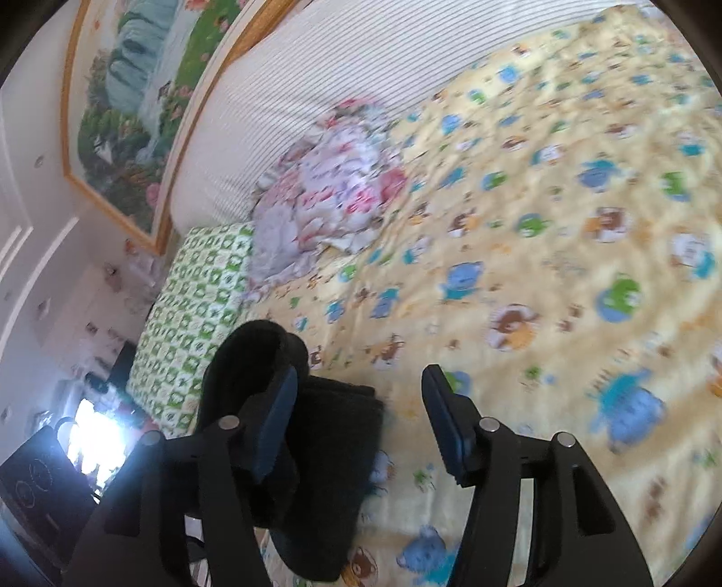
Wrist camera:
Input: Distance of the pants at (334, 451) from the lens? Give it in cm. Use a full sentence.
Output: The picture puts the pants at (334, 451) at a depth of 13.0 centimetres.
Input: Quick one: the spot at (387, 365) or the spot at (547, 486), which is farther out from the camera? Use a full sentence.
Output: Depth comparison of the spot at (547, 486) and the spot at (387, 365): the farther is the spot at (387, 365).
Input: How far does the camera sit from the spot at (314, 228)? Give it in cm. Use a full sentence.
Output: The range from the camera to the spot at (314, 228) is 43.5 centimetres.
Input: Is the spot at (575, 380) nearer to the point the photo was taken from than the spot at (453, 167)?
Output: Yes.
